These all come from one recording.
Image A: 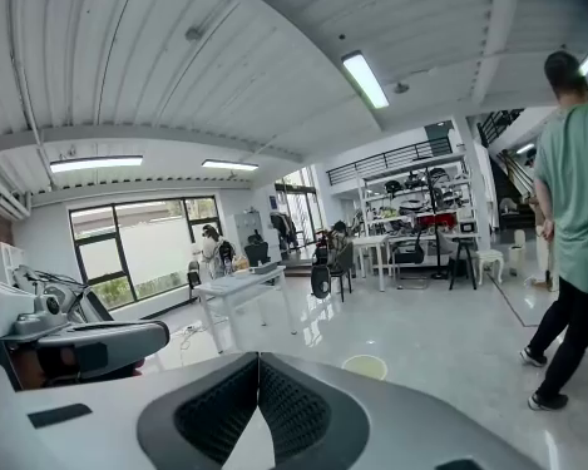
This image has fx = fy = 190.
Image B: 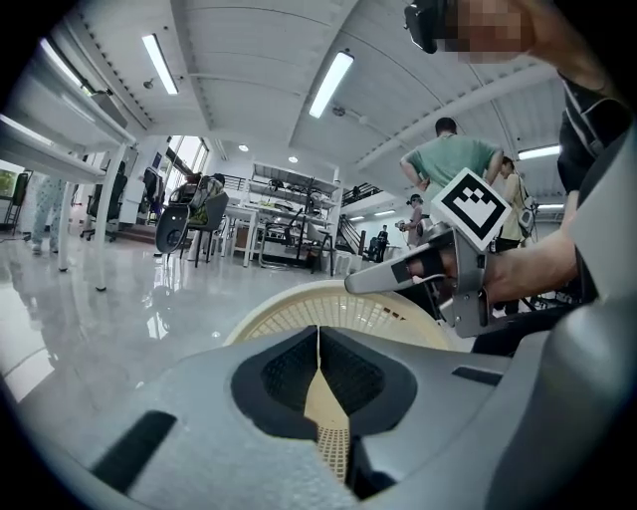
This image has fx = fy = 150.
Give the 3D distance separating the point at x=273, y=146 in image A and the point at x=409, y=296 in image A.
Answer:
360 centimeters
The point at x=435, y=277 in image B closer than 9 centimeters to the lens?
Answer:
nope
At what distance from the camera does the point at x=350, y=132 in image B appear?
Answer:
265 centimeters
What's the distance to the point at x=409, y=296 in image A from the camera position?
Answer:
236 centimeters
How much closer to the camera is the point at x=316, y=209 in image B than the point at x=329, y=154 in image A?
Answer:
119 centimeters
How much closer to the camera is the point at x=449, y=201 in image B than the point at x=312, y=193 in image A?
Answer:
661 centimeters
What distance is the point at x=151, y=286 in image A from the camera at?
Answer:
337 centimeters
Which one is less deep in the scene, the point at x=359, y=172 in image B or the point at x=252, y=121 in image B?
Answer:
the point at x=252, y=121 in image B
